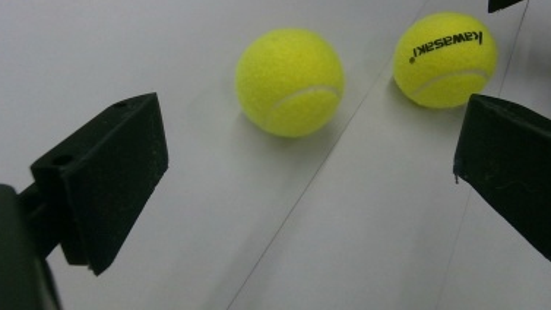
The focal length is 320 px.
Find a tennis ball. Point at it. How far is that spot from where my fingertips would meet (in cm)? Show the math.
Where the fingertips would meet: at (304, 120), depth ≈ 10.8 cm
Tennis ball: at (290, 79), depth ≈ 16.8 cm
Ahead = object depth − fingertip depth = 16.8 − 10.8 = 6.0 cm
Right of the fingertips ≈ -0.5 cm
Down from the fingertips ≈ -2.4 cm
Distance = √(ahead² + right² + down²) = √(6.0² + (-0.5)² + (-2.4)²) = 6.5 cm
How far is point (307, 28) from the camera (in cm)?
28.3
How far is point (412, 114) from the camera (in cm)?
24.0
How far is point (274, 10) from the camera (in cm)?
29.1
